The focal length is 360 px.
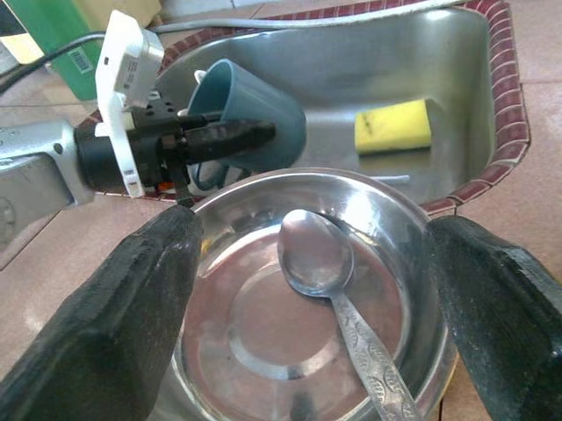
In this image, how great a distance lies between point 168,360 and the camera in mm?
80

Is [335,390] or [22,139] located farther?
[22,139]

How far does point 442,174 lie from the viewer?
39.5 cm

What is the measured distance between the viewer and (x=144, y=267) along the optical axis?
0.224 feet

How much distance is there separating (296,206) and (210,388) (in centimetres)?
10.2

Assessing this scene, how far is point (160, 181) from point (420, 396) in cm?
20.5

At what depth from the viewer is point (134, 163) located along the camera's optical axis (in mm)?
234

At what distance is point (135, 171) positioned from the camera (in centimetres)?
23.4

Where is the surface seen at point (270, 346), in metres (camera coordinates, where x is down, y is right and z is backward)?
(0.069, -0.005, -0.170)

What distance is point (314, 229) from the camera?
7.72 inches

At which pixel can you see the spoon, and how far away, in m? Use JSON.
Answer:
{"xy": [320, 258], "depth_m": 0.187}

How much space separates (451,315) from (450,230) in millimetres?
21

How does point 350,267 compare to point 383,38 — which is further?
point 383,38

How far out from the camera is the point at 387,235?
6.77 inches

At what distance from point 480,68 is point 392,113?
0.486 ft

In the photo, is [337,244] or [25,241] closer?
[337,244]

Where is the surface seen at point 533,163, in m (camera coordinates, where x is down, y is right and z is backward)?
(-0.022, 0.140, -0.195)

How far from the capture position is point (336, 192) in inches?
7.59
